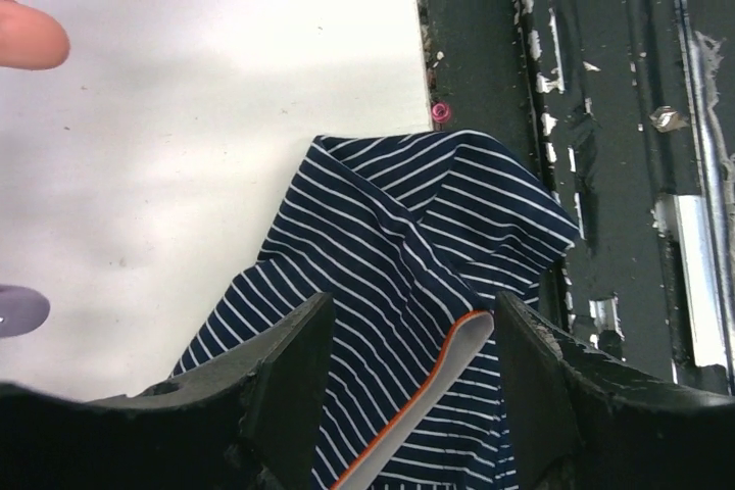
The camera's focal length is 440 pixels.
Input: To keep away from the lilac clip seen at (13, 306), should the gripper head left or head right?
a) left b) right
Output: b
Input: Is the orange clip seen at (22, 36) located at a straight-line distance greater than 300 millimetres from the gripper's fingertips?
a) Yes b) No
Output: b
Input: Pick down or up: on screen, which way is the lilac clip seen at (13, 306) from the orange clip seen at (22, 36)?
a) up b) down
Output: b
